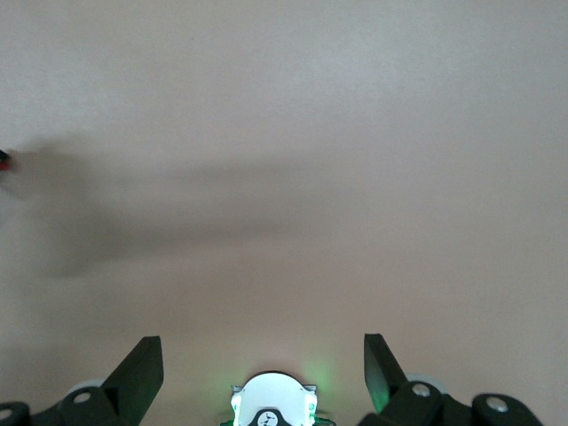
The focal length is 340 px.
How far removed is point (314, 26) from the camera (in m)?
0.54

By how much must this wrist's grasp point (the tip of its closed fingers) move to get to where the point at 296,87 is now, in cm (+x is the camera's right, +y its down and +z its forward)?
(2.9, -27.2, 40.9)

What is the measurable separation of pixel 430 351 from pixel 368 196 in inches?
14.44

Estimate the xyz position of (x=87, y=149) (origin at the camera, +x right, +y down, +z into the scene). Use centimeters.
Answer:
(-36.2, -11.8, 62.1)

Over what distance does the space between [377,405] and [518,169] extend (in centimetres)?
61.8

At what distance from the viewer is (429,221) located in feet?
2.08

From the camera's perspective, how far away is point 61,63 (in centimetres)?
57.7

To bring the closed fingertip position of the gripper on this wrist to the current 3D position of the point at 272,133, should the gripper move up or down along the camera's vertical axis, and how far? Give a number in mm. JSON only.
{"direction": "up", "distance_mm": 200}

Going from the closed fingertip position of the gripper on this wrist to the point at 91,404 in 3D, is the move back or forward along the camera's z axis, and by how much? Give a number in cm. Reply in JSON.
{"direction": "back", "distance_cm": 6.4}

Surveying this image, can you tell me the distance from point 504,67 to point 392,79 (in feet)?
0.58

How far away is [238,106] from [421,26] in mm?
319

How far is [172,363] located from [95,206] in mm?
377

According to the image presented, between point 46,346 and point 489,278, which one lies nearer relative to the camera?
point 489,278

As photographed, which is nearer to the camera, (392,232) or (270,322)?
(392,232)

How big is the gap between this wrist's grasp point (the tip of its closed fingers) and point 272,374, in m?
0.64

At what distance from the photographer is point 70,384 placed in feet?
2.57

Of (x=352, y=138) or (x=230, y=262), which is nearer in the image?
(x=352, y=138)

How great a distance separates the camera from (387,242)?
64.9 cm

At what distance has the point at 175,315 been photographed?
71.9 centimetres

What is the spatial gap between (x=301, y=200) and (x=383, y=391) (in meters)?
0.52

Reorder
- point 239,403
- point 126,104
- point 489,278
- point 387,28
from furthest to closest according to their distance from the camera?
point 239,403, point 489,278, point 126,104, point 387,28

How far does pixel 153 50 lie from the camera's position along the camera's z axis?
56.5 centimetres

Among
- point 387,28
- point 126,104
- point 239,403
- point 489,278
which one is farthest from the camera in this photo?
point 239,403

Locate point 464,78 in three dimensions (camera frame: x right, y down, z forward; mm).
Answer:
(291, -222, 556)

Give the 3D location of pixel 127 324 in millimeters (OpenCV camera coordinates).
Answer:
(-340, 235, 730)

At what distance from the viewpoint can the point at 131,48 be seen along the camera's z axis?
0.56 m

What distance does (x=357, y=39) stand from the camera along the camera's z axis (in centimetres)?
54.7
